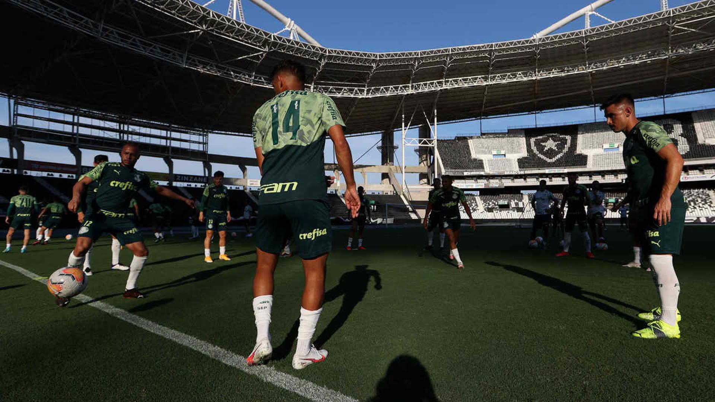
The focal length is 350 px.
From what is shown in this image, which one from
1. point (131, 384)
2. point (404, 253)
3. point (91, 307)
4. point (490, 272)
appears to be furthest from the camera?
point (404, 253)

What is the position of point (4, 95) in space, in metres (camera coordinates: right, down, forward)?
(-29.77, -8.87, 29.14)

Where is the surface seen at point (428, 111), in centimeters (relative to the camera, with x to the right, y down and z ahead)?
(843, -1069, 4109)

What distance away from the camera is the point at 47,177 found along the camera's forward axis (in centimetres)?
3061

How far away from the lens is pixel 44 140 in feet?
102

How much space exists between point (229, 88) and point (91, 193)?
2785cm

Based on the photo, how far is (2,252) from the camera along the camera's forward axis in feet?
32.1

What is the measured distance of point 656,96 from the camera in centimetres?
3828

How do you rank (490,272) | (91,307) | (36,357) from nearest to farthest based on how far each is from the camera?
(36,357) < (91,307) < (490,272)

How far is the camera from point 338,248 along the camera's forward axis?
1102 cm

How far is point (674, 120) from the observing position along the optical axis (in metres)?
39.9

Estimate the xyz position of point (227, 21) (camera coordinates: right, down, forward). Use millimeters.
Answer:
(-8958, -12342, 23797)

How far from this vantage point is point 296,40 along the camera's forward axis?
27.8m

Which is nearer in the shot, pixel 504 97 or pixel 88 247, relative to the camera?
pixel 88 247

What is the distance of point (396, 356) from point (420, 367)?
0.22 meters

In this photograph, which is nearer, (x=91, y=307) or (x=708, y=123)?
(x=91, y=307)

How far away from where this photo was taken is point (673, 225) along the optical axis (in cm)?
295

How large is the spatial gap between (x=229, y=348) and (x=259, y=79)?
30510 millimetres

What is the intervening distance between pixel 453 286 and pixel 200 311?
127 inches

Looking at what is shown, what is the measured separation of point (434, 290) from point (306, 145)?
3002 millimetres

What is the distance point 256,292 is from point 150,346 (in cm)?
101

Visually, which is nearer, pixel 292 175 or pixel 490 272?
pixel 292 175

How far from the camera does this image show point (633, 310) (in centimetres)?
356
